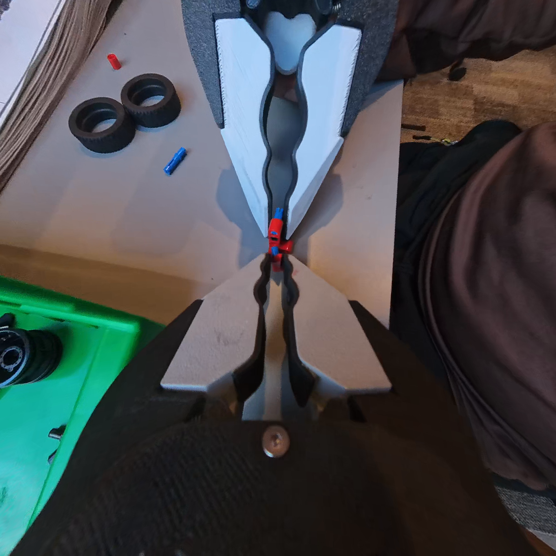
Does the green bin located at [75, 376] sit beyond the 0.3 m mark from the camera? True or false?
False.
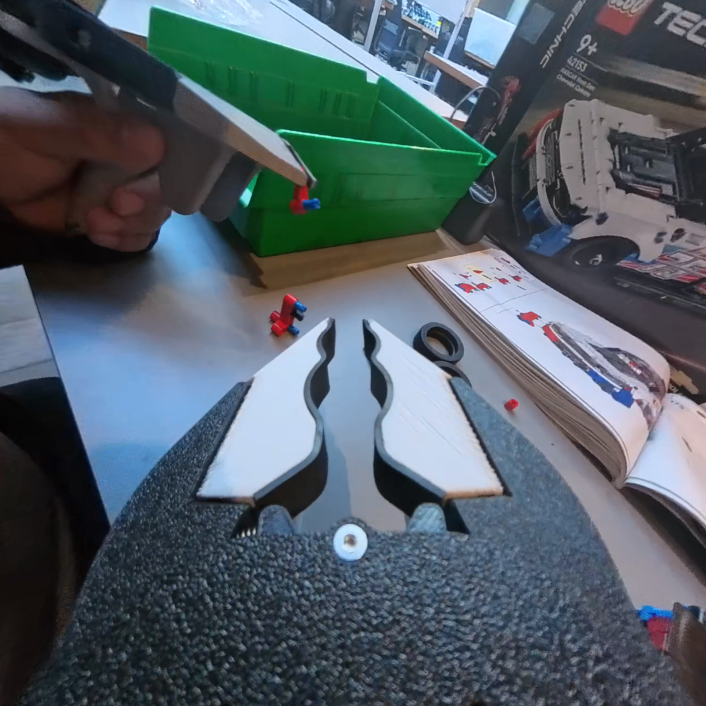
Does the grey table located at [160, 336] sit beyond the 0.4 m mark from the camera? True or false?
False.
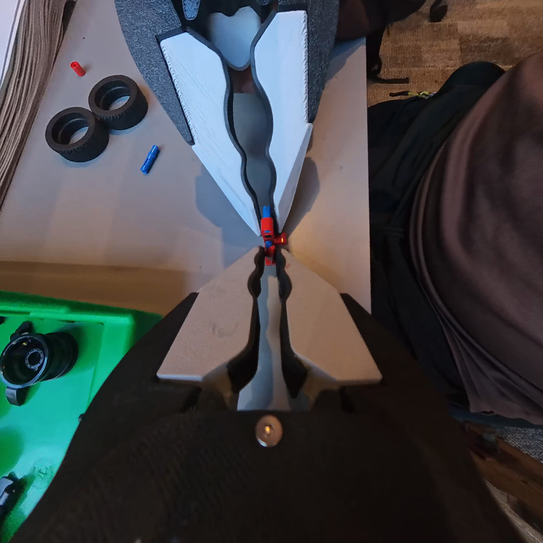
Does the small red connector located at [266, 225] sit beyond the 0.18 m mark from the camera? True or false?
False.
